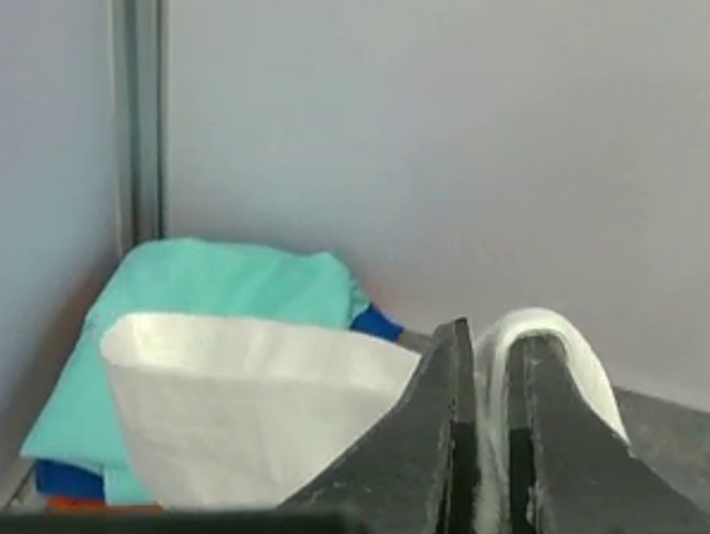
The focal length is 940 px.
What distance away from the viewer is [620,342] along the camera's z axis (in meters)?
0.819

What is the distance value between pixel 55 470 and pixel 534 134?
0.415 metres

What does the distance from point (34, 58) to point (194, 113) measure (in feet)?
0.600

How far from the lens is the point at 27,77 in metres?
0.597

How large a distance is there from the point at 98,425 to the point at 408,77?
327 millimetres

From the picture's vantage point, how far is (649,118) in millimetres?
657

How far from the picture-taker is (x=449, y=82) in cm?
68.4

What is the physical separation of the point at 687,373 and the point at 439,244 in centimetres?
25.9

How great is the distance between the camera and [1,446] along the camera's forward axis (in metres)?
0.728

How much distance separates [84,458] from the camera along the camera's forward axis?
2.178 ft

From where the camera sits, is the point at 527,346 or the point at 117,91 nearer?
the point at 527,346

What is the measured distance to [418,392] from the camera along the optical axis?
0.108 meters

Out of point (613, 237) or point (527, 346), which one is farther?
point (613, 237)

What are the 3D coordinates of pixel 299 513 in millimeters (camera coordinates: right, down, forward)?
(-2, 9, 35)

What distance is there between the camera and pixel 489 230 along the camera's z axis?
77.1 cm

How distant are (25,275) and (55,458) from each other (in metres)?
0.125

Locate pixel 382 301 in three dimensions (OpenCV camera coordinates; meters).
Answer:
(0.027, 0.031, 0.862)

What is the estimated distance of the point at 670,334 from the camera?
2.613ft

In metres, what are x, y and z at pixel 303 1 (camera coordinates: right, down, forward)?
(-0.035, -0.190, 0.672)

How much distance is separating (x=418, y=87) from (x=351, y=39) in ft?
0.196
